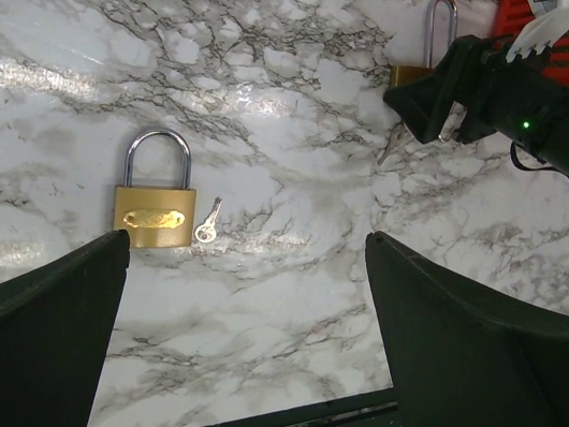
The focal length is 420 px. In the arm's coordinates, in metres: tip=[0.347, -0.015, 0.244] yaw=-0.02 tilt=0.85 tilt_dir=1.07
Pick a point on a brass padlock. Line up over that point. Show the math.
Brass padlock: pixel (157, 214)
Where the gripper would land: (132, 172)
Gap right in the image ≈ 0.016 m
Gap up in the image ≈ -0.035 m
Image right, in the arm's axes = (cos(yaw), sin(yaw)) = (cos(-0.02), sin(-0.02)) = (1.000, -0.020)
Image up, in the arm's axes = (-sin(yaw), cos(yaw)) = (0.020, 1.000)
Move = gap right × image right + gap up × image up = 0.016 × (1.000, -0.020) + (-0.035) × (0.020, 1.000) = (0.015, -0.035) m
Target = tip + move = (0.347, -0.015) + (0.015, -0.035) = (0.362, -0.050) m
Distance to move = √(0.015² + (-0.035)²) = 0.038 m
Lined up already (within 0.02 m)? 0.038 ≥ 0.02, so no
